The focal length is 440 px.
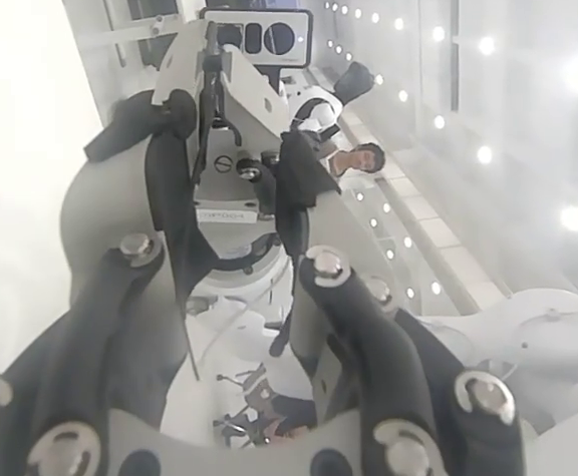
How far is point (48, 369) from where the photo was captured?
0.076 metres

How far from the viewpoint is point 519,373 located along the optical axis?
50.8cm

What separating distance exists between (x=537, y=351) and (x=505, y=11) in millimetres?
5632

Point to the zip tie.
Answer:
(192, 352)

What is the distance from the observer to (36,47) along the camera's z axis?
0.486 metres

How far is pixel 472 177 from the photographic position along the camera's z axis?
5.965 metres

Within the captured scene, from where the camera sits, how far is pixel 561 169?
16.207 feet

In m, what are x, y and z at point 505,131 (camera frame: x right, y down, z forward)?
(2.510, -1.335, 5.392)

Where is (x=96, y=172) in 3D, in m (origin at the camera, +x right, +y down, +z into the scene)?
(-0.049, -0.017, 0.108)

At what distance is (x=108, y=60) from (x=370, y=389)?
2.798m

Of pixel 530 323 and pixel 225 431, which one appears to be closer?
pixel 530 323

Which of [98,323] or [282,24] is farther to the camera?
[282,24]

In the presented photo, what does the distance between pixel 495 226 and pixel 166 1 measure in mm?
4723

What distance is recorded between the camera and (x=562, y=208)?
5047 millimetres

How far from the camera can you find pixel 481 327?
535mm

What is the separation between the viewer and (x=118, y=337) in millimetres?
82

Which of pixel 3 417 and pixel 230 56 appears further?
pixel 230 56

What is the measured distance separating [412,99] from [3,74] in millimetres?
6788
